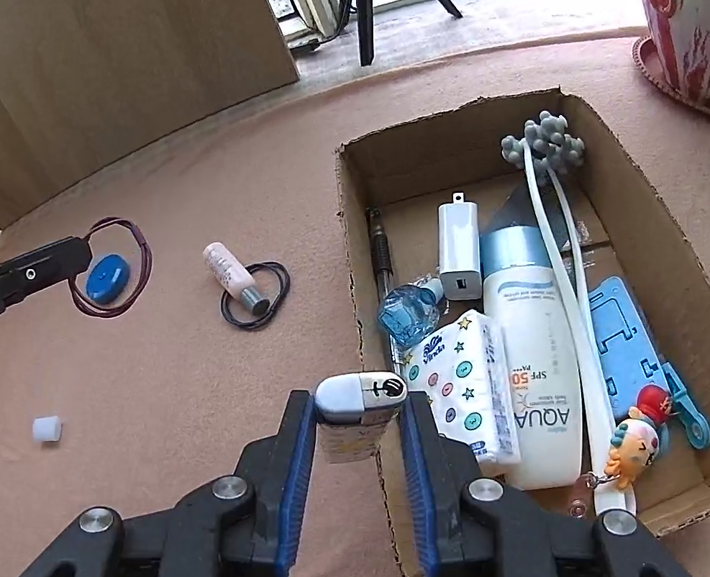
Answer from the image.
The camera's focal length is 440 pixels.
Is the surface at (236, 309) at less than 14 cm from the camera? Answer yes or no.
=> No
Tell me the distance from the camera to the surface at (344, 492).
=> 22.7 cm
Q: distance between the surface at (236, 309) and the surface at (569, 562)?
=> 28.5 cm
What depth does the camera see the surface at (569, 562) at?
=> 6.1 cm
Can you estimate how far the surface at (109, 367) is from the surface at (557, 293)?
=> 33.4 cm
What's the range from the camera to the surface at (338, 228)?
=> 32.7 cm
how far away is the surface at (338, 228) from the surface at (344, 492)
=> 18.6 cm
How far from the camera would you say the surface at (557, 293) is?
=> 21.5 cm
